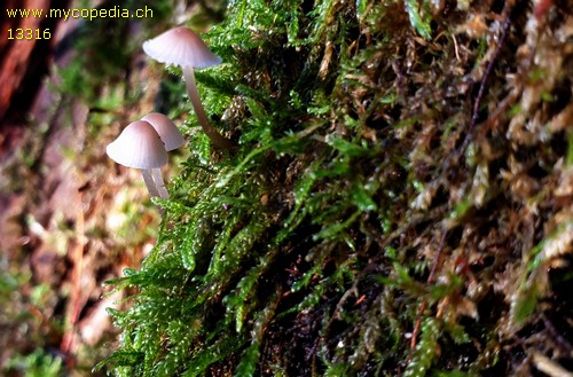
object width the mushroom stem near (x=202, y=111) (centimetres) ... 0.2
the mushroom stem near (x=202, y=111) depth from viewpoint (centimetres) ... 14.5
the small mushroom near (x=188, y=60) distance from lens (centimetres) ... 14.1
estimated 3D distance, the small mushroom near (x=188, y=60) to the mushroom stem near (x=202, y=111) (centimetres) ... 1.0
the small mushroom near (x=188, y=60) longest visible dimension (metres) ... 0.025
